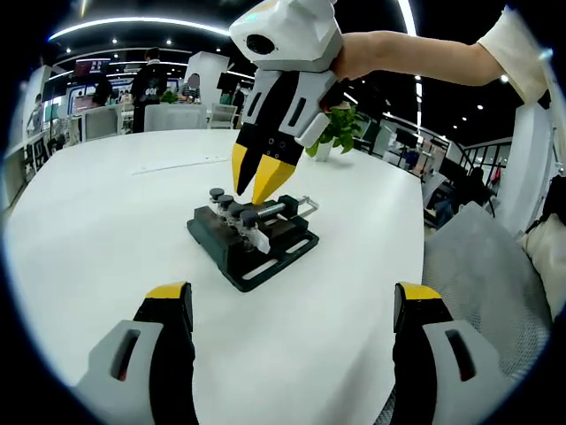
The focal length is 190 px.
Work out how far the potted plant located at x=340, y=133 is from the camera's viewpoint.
71.5cm.
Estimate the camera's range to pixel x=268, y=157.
15.1cm.
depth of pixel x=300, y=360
12.2cm.
